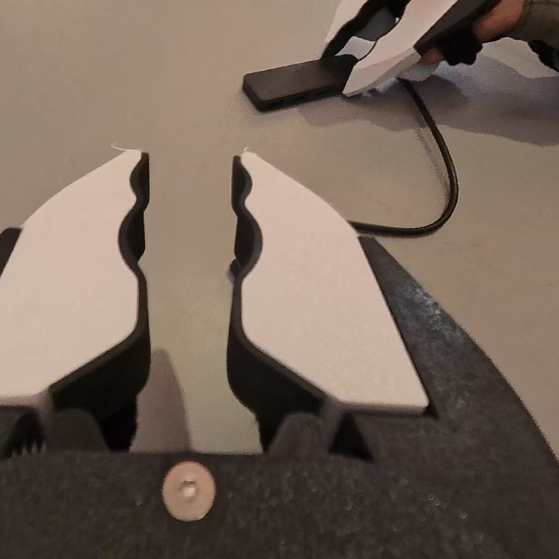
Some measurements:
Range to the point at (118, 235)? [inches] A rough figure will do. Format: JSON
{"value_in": 3}
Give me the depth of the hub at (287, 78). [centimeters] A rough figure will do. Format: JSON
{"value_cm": 31}
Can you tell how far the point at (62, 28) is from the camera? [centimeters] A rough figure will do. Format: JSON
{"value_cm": 28}
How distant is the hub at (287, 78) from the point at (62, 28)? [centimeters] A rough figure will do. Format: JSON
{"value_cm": 18}
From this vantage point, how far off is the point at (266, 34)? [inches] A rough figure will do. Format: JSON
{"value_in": 13}
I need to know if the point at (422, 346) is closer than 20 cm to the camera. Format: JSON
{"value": true}
